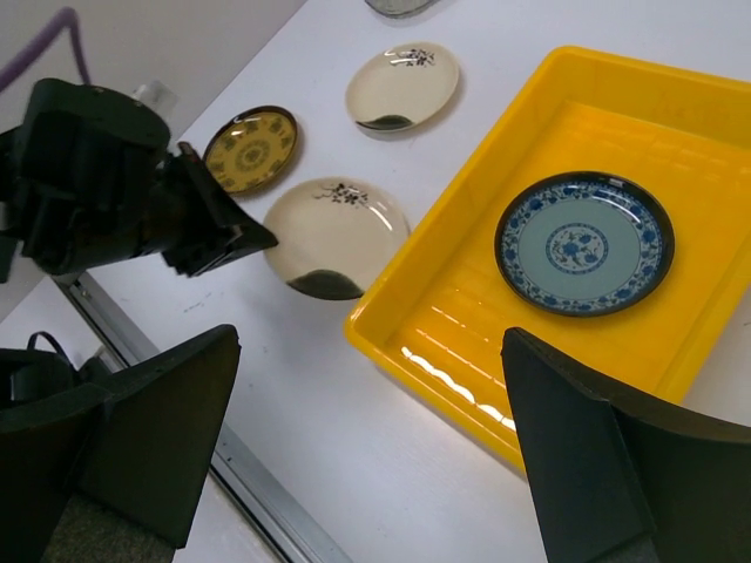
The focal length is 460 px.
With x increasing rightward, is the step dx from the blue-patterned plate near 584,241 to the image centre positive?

no

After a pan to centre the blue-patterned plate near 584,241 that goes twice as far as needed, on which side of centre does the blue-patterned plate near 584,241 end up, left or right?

left

